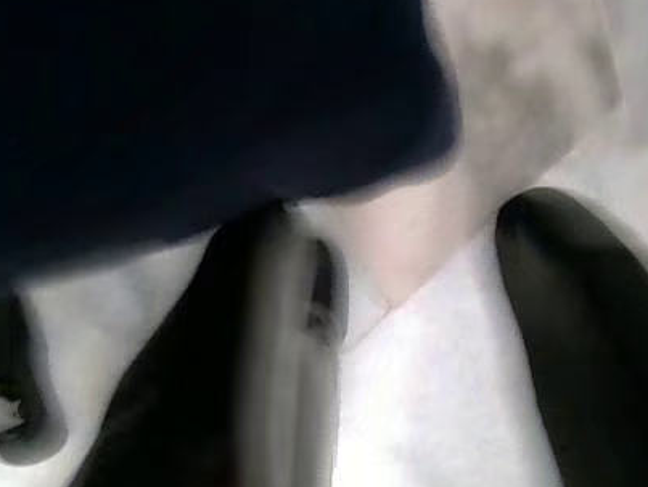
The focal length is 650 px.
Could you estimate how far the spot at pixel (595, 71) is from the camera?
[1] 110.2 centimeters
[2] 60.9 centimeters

[2] 60.9 centimeters

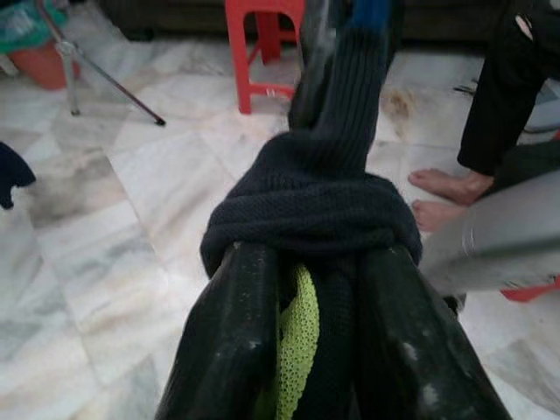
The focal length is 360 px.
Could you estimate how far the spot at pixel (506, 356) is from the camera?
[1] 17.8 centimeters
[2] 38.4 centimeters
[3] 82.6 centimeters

[3] 82.6 centimeters

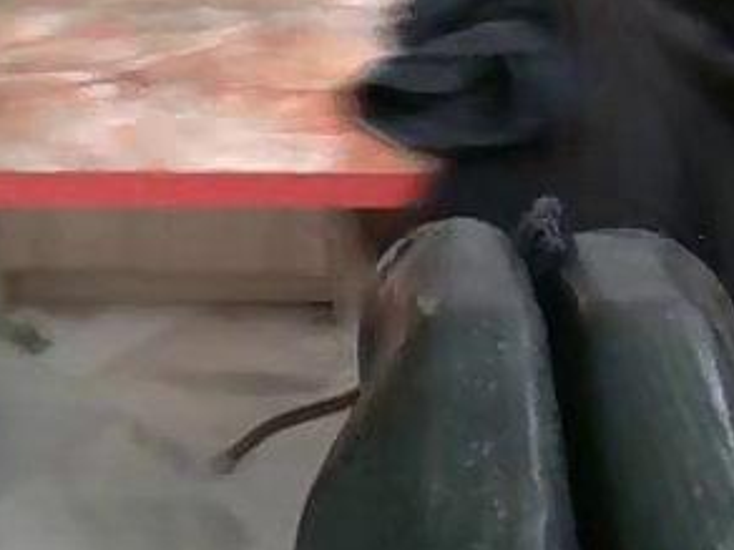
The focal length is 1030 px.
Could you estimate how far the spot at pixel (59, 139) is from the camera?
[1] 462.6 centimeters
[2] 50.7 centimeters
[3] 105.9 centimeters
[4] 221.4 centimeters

[2] 50.7 centimeters

